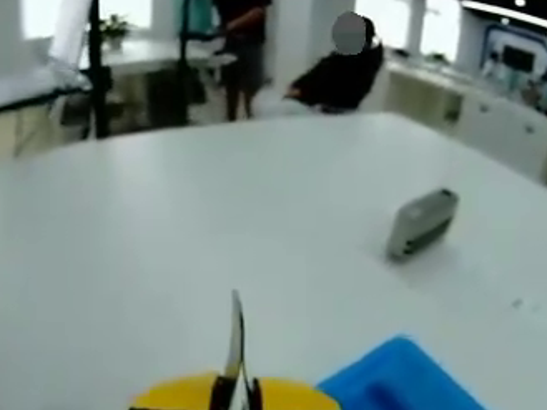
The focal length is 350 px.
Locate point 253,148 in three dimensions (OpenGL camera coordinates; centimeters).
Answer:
(-3.8, 10.9, -67.4)

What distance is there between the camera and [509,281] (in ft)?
1.269

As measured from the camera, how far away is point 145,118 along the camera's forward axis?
8.616ft

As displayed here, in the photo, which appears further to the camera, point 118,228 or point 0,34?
point 0,34

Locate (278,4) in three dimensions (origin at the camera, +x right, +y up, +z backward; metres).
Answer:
(0.106, 2.215, -3.440)

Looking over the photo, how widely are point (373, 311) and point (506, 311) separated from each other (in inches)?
7.09

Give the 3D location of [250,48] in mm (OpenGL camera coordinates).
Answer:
(-137, 1042, -2185)

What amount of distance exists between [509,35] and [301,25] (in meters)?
3.970

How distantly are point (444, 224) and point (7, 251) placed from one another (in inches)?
21.55

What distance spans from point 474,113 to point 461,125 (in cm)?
14.8

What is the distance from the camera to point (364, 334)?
0.303 metres

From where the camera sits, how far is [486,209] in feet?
1.837

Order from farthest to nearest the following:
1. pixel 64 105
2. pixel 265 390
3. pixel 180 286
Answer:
pixel 64 105, pixel 180 286, pixel 265 390

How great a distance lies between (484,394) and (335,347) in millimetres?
154

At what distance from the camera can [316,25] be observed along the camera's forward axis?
10.629ft

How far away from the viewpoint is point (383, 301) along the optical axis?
13.60 inches

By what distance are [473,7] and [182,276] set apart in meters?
6.541

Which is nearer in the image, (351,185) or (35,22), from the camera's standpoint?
(351,185)

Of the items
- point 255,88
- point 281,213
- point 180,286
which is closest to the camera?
point 180,286

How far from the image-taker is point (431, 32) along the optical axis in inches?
188.53

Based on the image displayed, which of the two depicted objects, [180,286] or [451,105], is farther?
[451,105]

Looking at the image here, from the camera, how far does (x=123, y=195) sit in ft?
1.529

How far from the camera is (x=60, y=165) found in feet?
1.748
